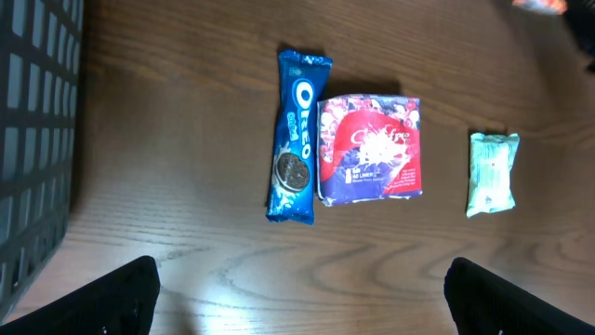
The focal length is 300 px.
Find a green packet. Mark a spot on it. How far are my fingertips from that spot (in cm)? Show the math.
Where the fingertips would meet: pixel (296, 275), depth ≈ 9.5 cm
Green packet: pixel (493, 147), depth ≈ 45.6 cm
Forward = object depth - fingertip depth = 45.6 - 9.5 = 36.1 cm
Right of the fingertips ≈ 29.5 cm
Down from the fingertips ≈ -6.5 cm
Total distance = √(forward² + right² + down²) = √(36.1² + 29.5² + (-6.5)²) = 47.1 cm
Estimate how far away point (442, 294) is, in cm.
47.8
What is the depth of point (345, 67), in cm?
38.4
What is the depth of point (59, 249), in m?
0.300
